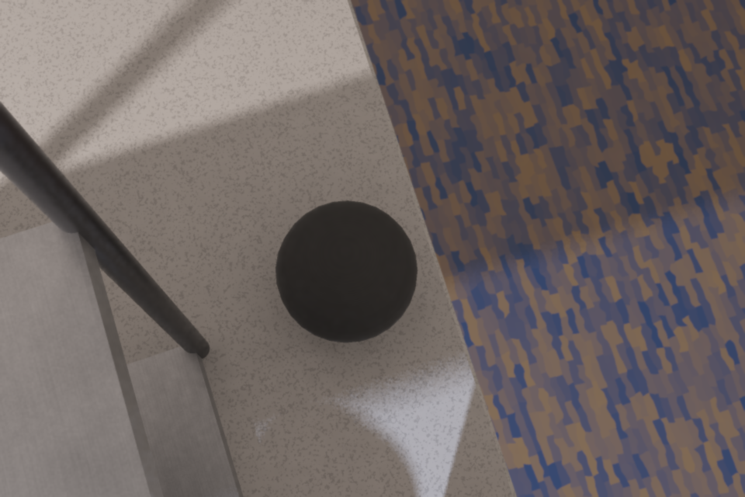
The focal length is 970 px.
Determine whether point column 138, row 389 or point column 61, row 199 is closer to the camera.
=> Point column 61, row 199
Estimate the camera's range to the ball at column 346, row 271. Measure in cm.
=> 42.3 cm
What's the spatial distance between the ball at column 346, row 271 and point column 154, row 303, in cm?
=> 9.2 cm
